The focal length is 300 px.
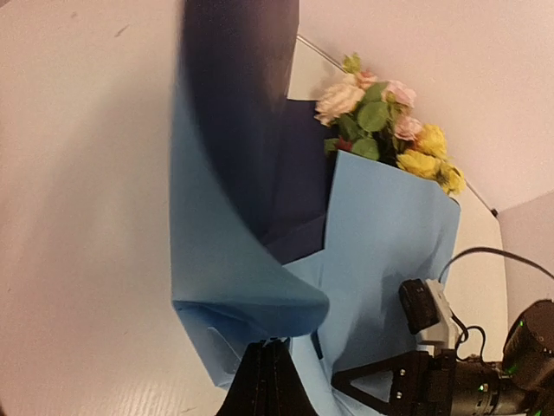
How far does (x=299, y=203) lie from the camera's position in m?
0.299

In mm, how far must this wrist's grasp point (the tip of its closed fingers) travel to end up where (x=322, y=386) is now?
193

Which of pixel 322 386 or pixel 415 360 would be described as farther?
pixel 322 386

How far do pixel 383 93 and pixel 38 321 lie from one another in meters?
0.413

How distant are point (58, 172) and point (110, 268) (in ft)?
0.281

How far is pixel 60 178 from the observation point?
0.186 metres

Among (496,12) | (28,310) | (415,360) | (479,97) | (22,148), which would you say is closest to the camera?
(28,310)

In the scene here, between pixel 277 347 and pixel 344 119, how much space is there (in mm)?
308

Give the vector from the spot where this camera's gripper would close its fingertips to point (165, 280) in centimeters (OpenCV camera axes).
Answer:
(-7.8, 0.6, 11.3)

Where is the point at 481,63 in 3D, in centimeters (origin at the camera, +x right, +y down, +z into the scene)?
(38.0, -24.9, 39.3)

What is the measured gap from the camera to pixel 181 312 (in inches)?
7.76

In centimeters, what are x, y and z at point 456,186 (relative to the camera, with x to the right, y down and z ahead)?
(25.6, -2.2, 34.9)

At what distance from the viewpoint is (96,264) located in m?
0.183

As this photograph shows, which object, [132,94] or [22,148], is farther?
[132,94]

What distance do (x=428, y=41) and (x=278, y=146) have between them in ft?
1.147

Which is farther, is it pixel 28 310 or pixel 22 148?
pixel 22 148

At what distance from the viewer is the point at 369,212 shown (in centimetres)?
31.5

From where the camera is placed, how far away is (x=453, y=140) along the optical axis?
568 mm

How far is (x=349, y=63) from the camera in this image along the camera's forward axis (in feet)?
1.230

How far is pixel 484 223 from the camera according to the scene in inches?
23.74

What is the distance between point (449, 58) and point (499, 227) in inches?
21.46

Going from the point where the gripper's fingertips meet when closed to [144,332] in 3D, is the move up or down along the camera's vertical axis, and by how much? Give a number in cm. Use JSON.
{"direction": "down", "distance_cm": 4.1}

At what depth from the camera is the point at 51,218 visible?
0.573 feet

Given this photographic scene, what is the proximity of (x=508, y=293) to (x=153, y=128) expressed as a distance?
88.2cm

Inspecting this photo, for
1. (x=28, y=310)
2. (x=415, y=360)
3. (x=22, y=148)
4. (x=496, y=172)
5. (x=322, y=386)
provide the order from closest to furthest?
1. (x=28, y=310)
2. (x=22, y=148)
3. (x=415, y=360)
4. (x=322, y=386)
5. (x=496, y=172)

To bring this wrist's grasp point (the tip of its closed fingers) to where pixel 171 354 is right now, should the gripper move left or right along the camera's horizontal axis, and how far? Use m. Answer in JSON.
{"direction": "left", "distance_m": 0.072}

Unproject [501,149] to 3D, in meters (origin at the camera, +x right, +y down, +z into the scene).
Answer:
(0.544, -0.125, 0.536)
